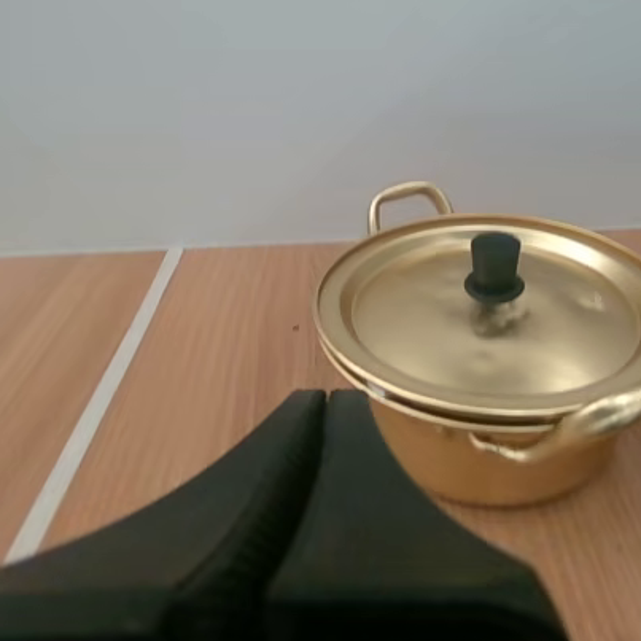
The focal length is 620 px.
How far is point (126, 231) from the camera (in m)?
0.49
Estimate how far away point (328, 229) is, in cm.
49.7
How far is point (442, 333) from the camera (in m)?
0.27
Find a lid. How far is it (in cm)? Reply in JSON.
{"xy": [503, 318], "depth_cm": 27.3}
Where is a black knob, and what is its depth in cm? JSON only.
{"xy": [492, 283], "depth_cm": 28.2}
